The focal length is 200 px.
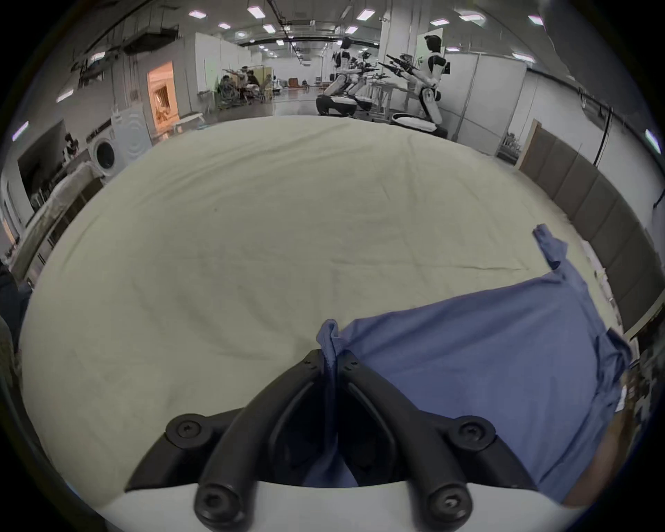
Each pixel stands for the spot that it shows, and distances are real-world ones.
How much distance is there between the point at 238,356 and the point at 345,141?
0.447 meters

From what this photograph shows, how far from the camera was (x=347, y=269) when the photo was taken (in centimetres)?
15.9

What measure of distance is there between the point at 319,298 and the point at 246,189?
0.182m

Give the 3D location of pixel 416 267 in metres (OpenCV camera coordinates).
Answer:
(0.076, 0.001, 0.167)

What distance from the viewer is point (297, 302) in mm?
137

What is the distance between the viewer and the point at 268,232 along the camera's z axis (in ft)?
0.589

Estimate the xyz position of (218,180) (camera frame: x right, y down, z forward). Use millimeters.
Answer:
(-172, -130, 244)

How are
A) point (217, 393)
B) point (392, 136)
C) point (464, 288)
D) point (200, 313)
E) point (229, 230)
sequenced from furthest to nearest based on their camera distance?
point (392, 136)
point (229, 230)
point (464, 288)
point (200, 313)
point (217, 393)

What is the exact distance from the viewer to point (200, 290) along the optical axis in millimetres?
134

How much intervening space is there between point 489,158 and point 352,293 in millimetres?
1069

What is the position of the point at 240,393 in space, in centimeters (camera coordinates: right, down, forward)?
(-5.6, 7.7, 9.5)

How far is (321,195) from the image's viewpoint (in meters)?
0.226

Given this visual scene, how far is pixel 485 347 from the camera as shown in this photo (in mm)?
136

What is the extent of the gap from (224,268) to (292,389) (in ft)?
0.364

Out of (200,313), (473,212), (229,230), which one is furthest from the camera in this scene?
(473,212)

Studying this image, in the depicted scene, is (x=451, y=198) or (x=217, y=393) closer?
(x=217, y=393)

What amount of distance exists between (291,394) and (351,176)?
0.271 meters

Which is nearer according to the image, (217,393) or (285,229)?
(217,393)

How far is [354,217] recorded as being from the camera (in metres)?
0.203

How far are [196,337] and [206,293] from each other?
0.037m

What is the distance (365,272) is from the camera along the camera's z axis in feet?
0.520

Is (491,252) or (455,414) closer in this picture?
(455,414)

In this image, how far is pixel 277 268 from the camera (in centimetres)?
15.4
